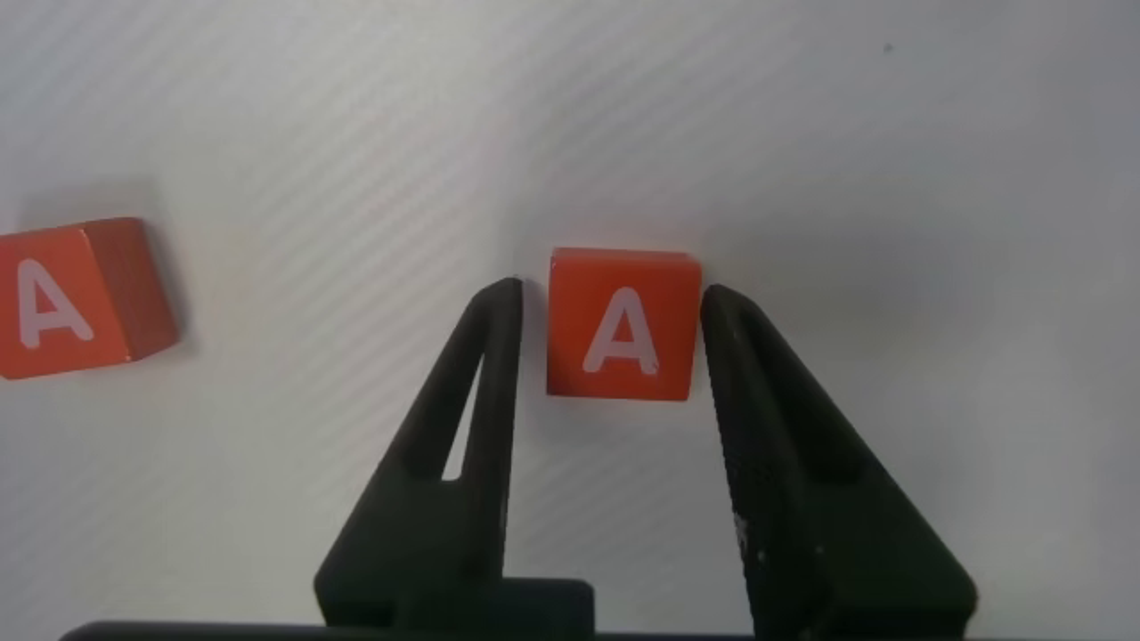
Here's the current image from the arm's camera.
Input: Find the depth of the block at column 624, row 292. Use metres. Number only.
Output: 0.111
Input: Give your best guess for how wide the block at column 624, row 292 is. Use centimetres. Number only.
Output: 2.8
